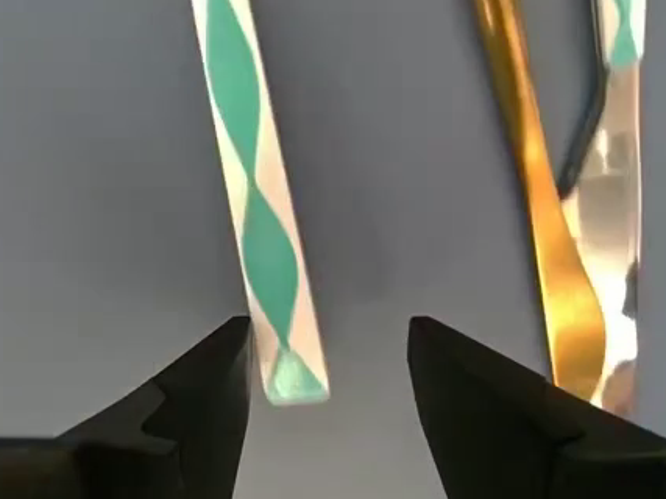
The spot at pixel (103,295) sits 0.11 metres from the camera.
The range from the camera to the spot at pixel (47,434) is 0.13 metres.
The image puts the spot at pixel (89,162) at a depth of 0.10 metres.
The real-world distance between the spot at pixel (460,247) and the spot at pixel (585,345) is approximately 0.05 metres.
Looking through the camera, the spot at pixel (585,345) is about 0.14 metres away.
